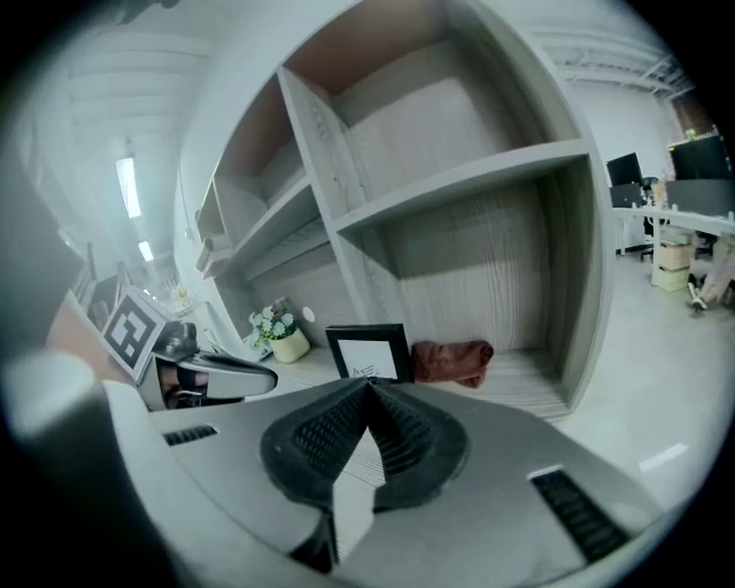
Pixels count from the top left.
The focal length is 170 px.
Which one is less deep in the scene, the spot at x=380, y=229 or the spot at x=229, y=233?
the spot at x=380, y=229
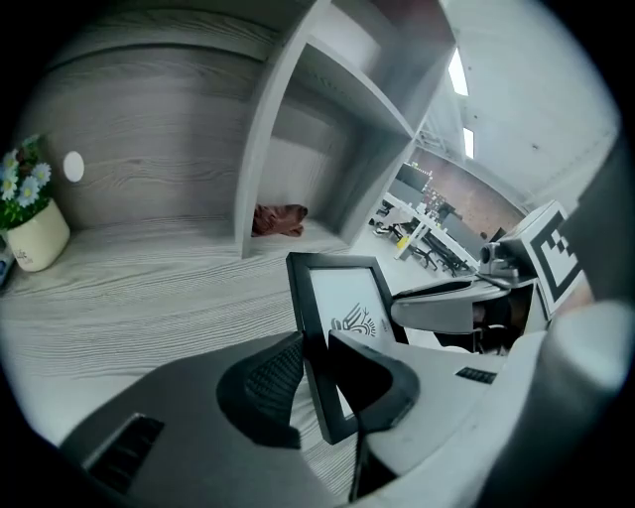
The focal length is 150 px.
Which one is less deep in the scene, the reddish-brown cloth at x=280, y=219 or the spot at x=444, y=203?
the reddish-brown cloth at x=280, y=219
